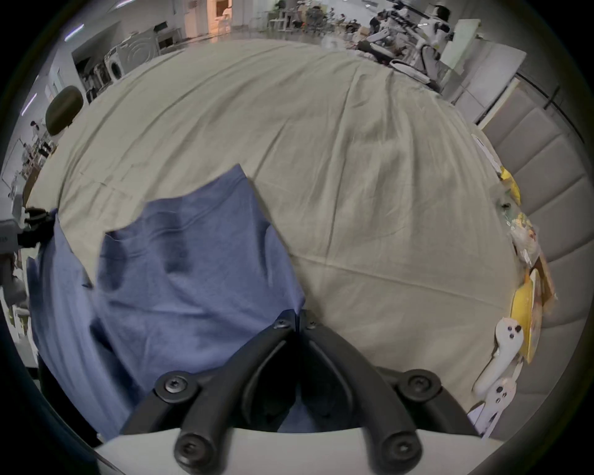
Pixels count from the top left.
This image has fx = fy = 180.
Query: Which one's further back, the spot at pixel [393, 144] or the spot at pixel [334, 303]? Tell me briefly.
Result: The farther one is the spot at pixel [393, 144].
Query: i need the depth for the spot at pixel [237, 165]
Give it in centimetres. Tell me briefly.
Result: Around 14.5 centimetres.
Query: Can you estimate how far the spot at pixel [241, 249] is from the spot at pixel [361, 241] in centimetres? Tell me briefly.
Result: Approximately 9.4 centimetres.
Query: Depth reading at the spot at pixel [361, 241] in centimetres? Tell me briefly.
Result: About 13.4 centimetres.
